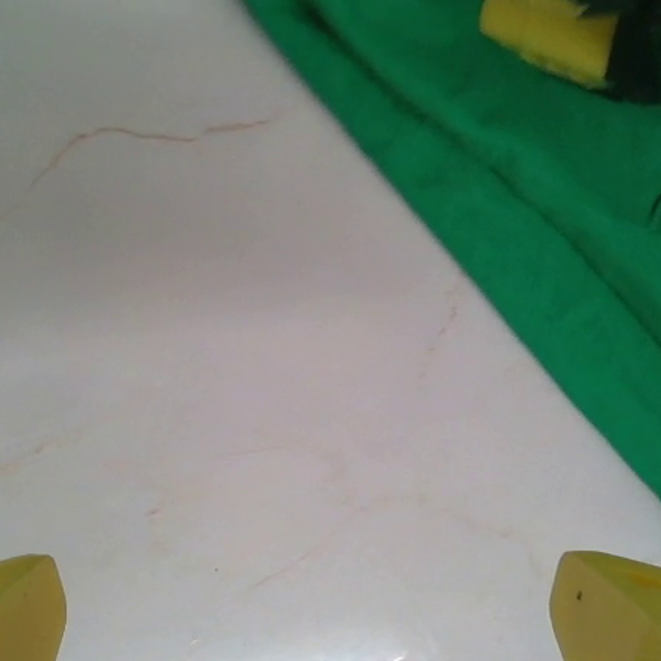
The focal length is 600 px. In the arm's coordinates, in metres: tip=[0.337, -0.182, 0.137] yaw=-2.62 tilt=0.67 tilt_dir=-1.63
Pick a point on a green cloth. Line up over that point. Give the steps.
Green cloth: pixel (607, 223)
Going straight down, the gripper lands at: (168, 499)
Gap right in the picture ~ 0.203 m
Gap up in the picture ~ 0.116 m
Picture right, in the arm's axes = (cos(yaw), sin(yaw)) = (cos(-2.62), sin(-2.62)) = (-0.867, -0.498)
Picture up, in the arm's axes = (-sin(yaw), cos(yaw)) = (0.498, -0.867)
Move = gap right * picture right + gap up * picture up = 0.203 * (-0.867, -0.498) + 0.116 * (0.498, -0.867) = (-0.118, -0.202) m
Goal = tip + move = (0.337, -0.182) + (-0.118, -0.202) = (0.219, -0.384) m
Length of the move = sqrt((-0.118)**2 + (-0.202)**2) = 0.234 m
Lined up already (within 0.02 m)? 0.234 >= 0.02, so no
